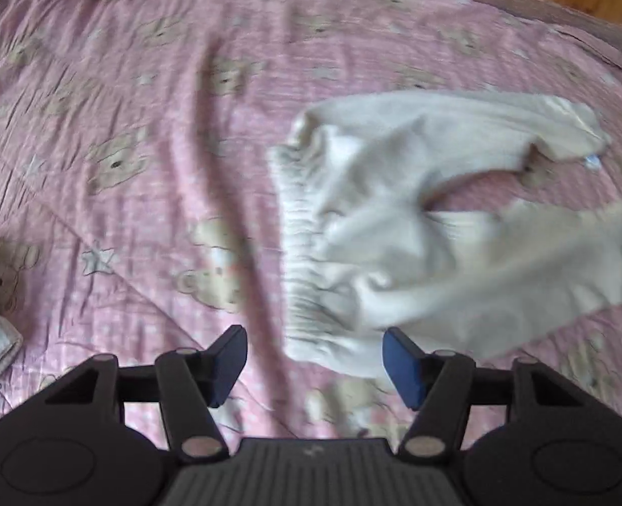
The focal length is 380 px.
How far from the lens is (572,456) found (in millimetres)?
49

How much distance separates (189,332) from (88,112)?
223mm

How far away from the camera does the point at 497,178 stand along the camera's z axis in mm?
276

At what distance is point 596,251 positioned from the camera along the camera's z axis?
0.826 ft

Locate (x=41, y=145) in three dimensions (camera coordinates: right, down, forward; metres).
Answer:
(-0.234, -0.092, 0.255)

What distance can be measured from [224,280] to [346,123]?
6.08 inches

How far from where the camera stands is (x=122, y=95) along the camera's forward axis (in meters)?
0.287

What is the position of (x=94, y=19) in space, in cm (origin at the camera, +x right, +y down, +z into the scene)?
(-25.3, -26.9, 32.1)

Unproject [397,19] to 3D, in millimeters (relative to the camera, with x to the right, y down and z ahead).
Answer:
(101, -271, 369)

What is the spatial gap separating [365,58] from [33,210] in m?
0.323

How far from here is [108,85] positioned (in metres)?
0.292

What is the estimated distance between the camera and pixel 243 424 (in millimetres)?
181

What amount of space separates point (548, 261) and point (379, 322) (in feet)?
0.480

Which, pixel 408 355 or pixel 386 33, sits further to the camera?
pixel 386 33

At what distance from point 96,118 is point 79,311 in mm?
172

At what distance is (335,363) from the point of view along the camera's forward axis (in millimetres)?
198

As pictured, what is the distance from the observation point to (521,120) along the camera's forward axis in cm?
30.9

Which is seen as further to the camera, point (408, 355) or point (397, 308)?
point (397, 308)

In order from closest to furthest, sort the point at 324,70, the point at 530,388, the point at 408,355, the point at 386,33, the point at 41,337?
1. the point at 530,388
2. the point at 408,355
3. the point at 41,337
4. the point at 324,70
5. the point at 386,33

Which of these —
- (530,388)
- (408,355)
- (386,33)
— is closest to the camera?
(530,388)

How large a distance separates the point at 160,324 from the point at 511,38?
50.9 cm

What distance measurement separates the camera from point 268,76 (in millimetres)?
304

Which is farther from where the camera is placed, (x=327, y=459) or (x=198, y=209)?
(x=198, y=209)
